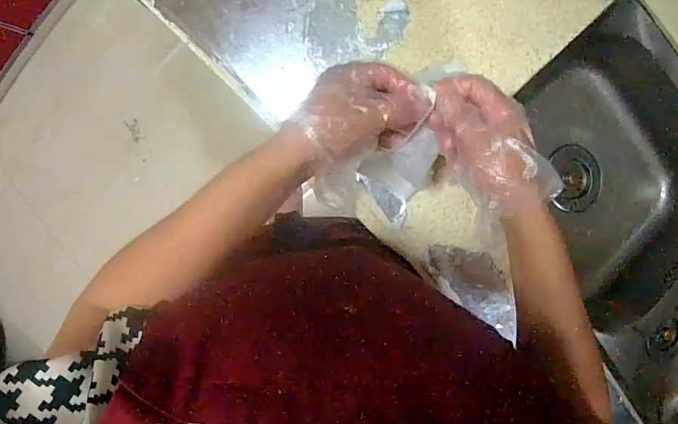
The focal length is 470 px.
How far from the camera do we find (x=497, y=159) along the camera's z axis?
0.32 m

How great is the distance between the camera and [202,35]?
1.674ft

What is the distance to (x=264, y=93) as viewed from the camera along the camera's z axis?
514 mm

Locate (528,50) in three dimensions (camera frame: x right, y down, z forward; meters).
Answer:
(0.222, -0.194, 0.492)

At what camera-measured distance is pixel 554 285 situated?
32.4 cm

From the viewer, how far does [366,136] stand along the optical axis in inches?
13.20

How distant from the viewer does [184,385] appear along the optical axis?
185 mm

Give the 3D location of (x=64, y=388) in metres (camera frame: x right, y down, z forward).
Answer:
(-0.134, 0.083, 0.186)

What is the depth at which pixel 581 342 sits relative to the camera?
1.057ft

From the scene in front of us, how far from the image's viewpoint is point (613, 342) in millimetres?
555

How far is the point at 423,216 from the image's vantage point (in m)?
0.51
